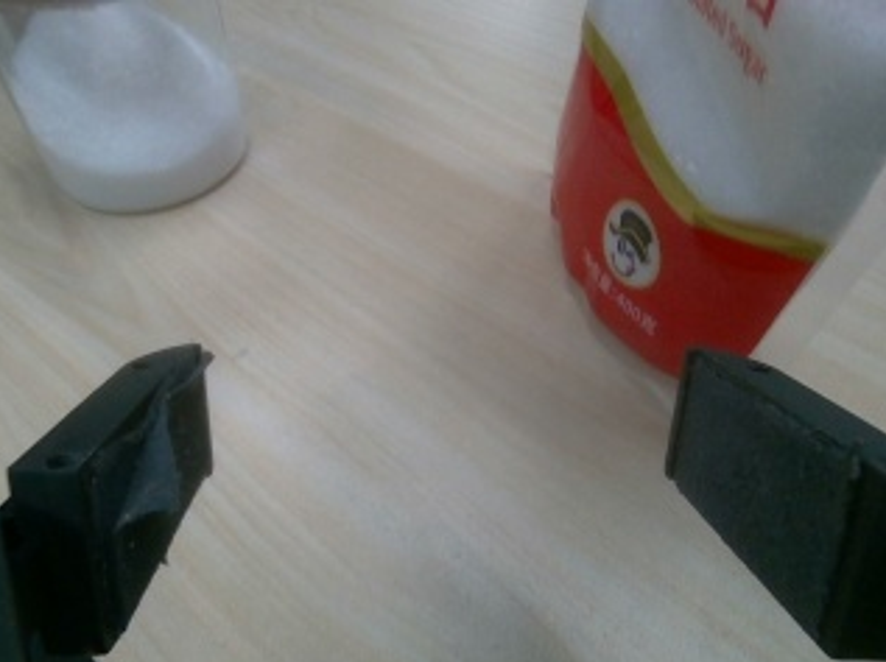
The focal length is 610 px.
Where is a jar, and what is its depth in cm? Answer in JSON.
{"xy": [113, 68], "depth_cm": 18.7}
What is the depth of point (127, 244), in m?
0.218
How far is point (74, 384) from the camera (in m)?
0.181
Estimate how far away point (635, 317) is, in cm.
15.8
